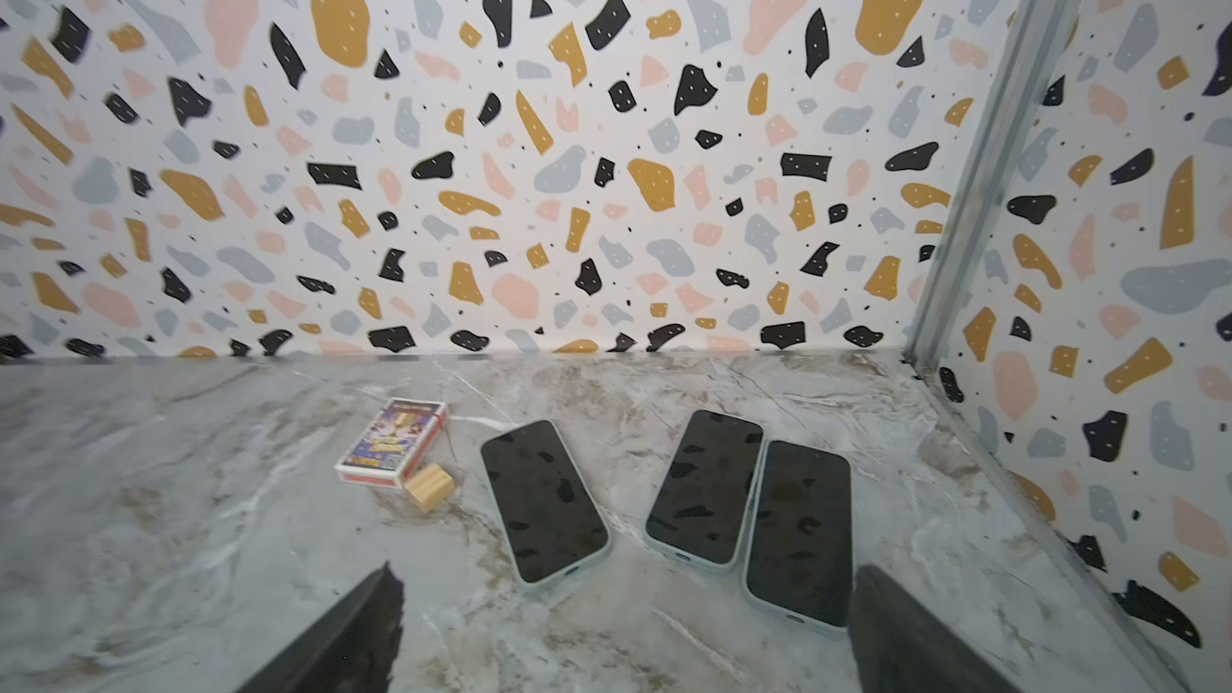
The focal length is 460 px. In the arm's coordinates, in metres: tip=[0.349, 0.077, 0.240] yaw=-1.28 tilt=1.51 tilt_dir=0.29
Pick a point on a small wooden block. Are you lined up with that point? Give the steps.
Small wooden block: pixel (428, 484)
Spot straight below the gripper: below the picture
Error right in the picture ~ -0.172 m
Error up in the picture ~ 0.220 m
Picture right, in the arm's axes = (cos(yaw), sin(yaw)) = (cos(-1.28), sin(-1.28)) = (0.287, -0.958)
Picture up, in the arm's axes = (-sin(yaw), cos(yaw)) = (0.958, 0.287)
Move = error right * picture right + error up * picture up = -0.172 * (0.287, -0.958) + 0.220 * (0.958, 0.287) = (0.161, 0.228) m
New position = tip + move = (0.349, 0.077) + (0.161, 0.228) = (0.510, 0.305) m
Distance to move = sqrt(0.161**2 + 0.228**2) = 0.279 m
Lined up (within 0.02 m)? 0.279 >= 0.02, so no
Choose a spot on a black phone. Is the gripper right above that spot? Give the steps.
Black phone: pixel (556, 533)
Spot straight below the gripper: below the picture
Error right in the picture ~ -0.059 m
Error up in the picture ~ 0.175 m
Picture right, in the arm's axes = (cos(yaw), sin(yaw)) = (cos(-1.28), sin(-1.28)) = (0.287, -0.958)
Picture up, in the arm's axes = (-sin(yaw), cos(yaw)) = (0.958, 0.287)
Move = error right * picture right + error up * picture up = -0.059 * (0.287, -0.958) + 0.175 * (0.958, 0.287) = (0.151, 0.107) m
New position = tip + move = (0.349, 0.077) + (0.151, 0.107) = (0.500, 0.184) m
Distance to move = sqrt(0.151**2 + 0.107**2) = 0.185 m
Lined up (within 0.02 m)? 0.185 >= 0.02, so no
